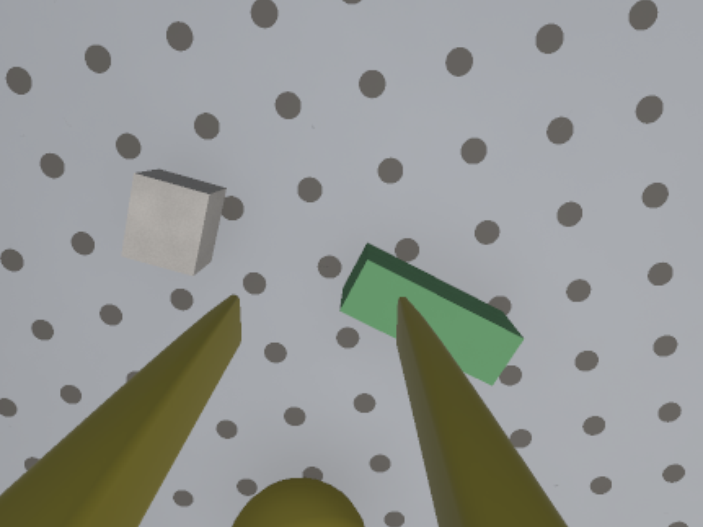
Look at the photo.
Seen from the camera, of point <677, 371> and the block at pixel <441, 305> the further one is point <677, 371>.
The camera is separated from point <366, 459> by 9 inches.
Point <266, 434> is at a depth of 9 inches.
